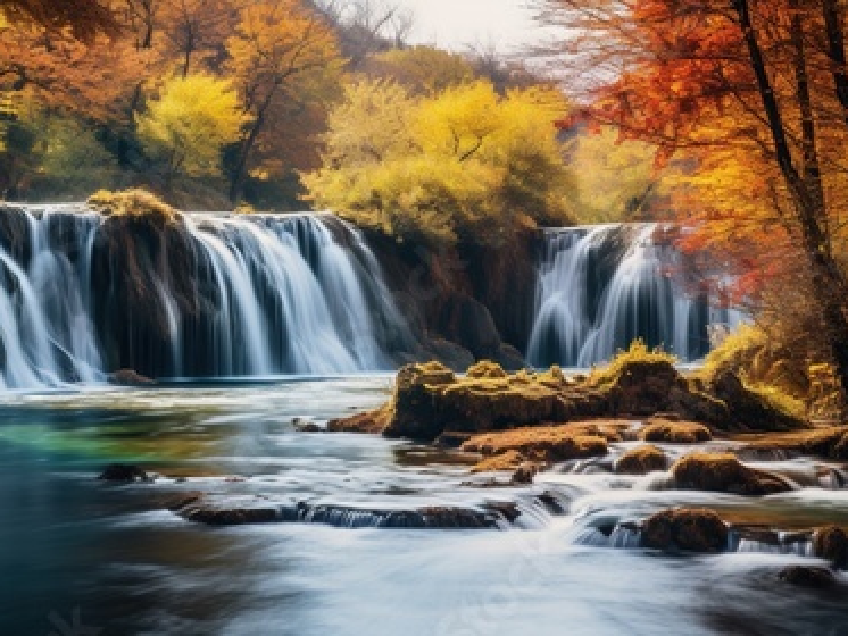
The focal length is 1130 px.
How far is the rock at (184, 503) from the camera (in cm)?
1010.2
